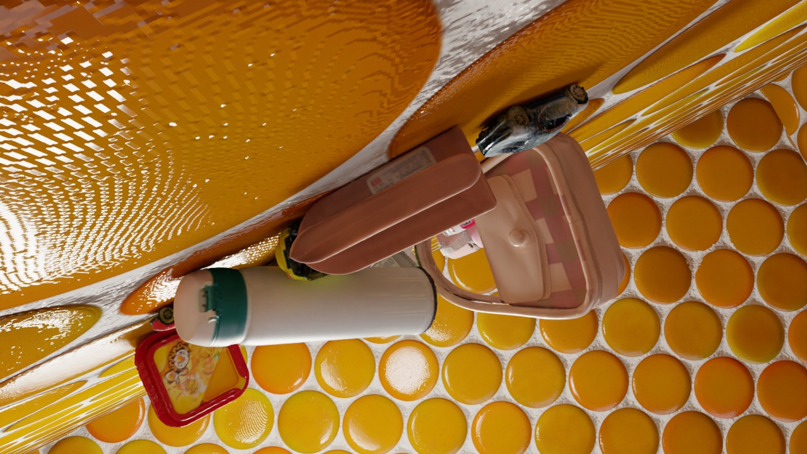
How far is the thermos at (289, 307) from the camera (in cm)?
50.3
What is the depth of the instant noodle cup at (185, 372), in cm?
72.9
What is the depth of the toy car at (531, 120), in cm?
46.1
